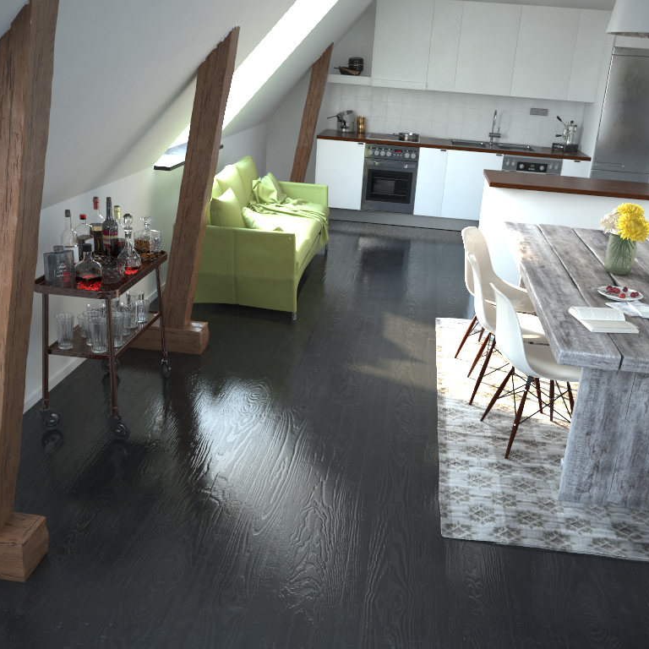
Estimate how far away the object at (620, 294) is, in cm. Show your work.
Edge pixels: (597, 290), (642, 295)
Physical span ≈ 21.3 cm
Span in the image = √((642 - 597)² + (295 - 290)²) = 45 px
Focal length ≈ 750 px
Distance = focal length · physical span / span in the image = 750 · 21.3 / 45 = 355.0 cm
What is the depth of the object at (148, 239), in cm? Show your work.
Edge pixels: (147, 216), (147, 258)
Physical span ≈ 21.9 cm
Span in the image = 258 - 216 = 42 px
Distance = focal length · physical span / span in the image = 750 · 21.9 / 42 = 391.1 cm
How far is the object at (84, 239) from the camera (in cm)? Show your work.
Edge pixels: (80, 214), (87, 253)
Physical span ≈ 19.5 cm
Span in the image = √((87 - 80)² + (253 - 214)²) = 40 px
Distance = focal length · physical span / span in the image = 750 · 19.5 / 40 = 365.6 cm
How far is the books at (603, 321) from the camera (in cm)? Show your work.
Edge pixels: (568, 309), (638, 331)
Physical span ≈ 30.8 cm
Span in the image = √((638 - 568)² + (331 - 309)²) = 73 px
Distance = focal length · physical span / span in the image = 750 · 30.8 / 73 = 316.4 cm
